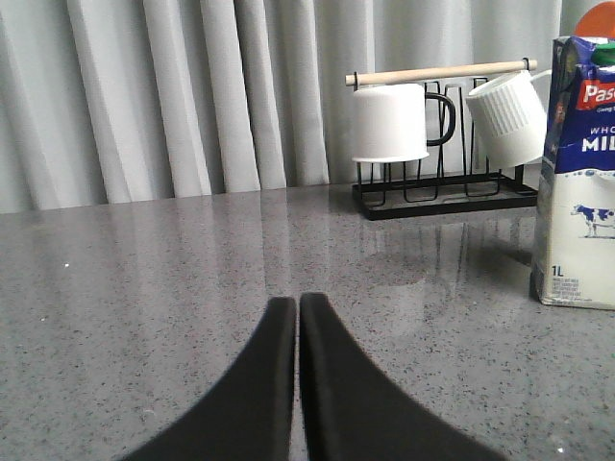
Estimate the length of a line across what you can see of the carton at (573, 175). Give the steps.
Real size ≈ 20.3 cm
Opposite edges: (573, 36), (573, 305)
Size in the image = 305 − 36 = 269 px
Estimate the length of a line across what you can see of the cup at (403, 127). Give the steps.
Real size ≈ 8.8 cm
Opposite edges: (403, 84), (403, 160)
Size in the image = 160 − 84 = 76 px
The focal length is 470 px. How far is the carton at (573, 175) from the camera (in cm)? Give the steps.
Distance = focal length × real size / size in the image = 470 × 20.3 / 269 = 35.5 cm
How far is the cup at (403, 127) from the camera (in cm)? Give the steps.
Distance = focal length × real size / size in the image = 470 × 8.8 / 76 = 54.4 cm
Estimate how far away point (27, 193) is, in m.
0.77
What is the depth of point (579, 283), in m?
0.37
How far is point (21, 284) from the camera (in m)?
0.49
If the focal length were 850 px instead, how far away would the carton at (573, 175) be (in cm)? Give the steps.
Distance = focal length × real size / size in the image = 850 × 20.3 / 269 = 64.1 cm
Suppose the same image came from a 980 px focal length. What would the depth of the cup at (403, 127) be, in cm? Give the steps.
Distance = focal length × real size / size in the image = 980 × 8.8 / 76 = 113.5 cm
